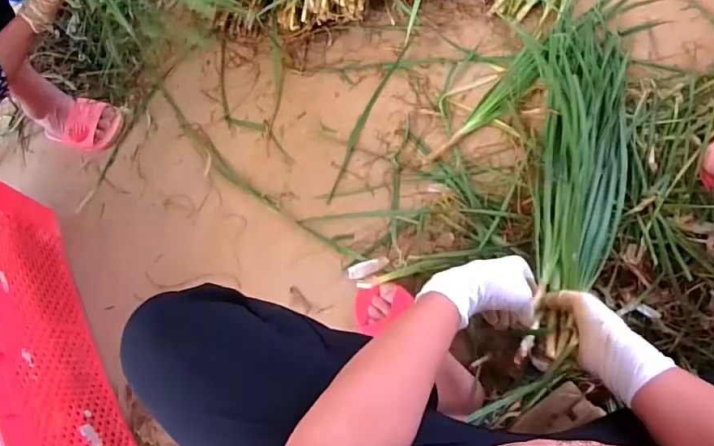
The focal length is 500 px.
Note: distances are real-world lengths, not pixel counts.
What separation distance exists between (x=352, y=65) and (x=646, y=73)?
488 mm

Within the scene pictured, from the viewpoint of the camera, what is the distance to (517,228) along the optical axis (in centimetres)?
66.7

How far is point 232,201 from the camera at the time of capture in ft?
2.61

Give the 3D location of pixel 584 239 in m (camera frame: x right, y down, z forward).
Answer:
(0.271, 0.022, 0.553)

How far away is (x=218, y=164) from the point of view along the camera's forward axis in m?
0.81

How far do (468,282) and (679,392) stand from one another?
0.23 meters

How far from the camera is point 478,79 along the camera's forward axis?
745mm

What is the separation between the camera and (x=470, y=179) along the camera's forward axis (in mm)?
709

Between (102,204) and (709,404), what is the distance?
3.194 ft

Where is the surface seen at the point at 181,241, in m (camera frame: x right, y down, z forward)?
(-0.306, 0.035, 0.824)

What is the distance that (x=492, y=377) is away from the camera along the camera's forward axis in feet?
2.14

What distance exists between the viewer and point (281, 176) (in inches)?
30.90

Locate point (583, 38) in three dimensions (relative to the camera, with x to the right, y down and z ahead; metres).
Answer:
(0.351, -0.297, 0.697)

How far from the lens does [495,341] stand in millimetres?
638

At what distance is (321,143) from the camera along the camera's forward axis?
77.9 centimetres
